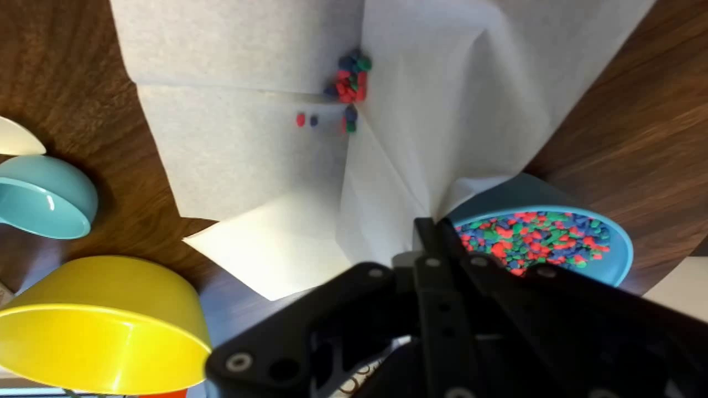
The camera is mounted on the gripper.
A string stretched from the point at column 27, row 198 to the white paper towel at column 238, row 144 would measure 14 cm.
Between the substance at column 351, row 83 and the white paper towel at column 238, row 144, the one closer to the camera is the substance.
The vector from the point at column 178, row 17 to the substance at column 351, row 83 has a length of 9 cm.
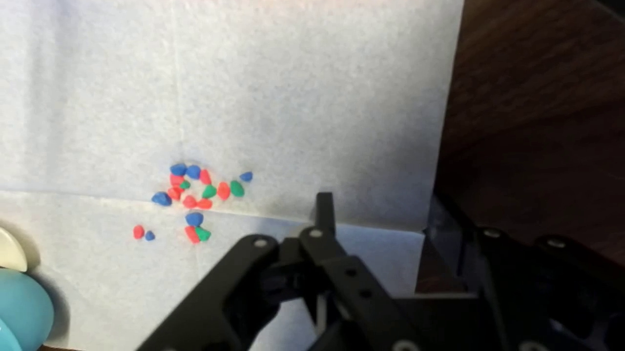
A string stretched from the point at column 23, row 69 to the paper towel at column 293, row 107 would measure 13 cm.
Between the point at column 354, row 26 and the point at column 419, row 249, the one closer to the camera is the point at column 354, row 26.
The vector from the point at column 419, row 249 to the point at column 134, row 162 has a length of 15 cm.
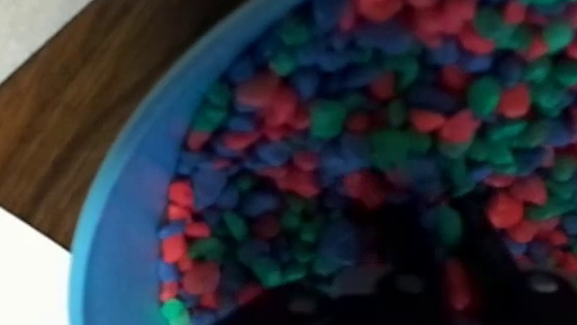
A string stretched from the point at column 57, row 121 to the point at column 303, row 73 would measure 8 cm.
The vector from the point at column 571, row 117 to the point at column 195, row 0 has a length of 9 cm.
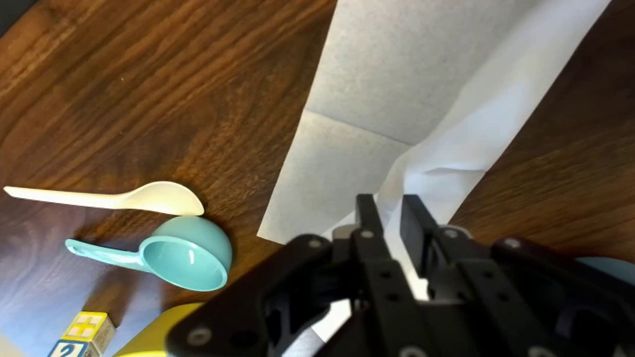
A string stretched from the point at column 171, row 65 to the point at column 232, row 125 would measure 5 cm.
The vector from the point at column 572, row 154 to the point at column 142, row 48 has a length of 26 cm.
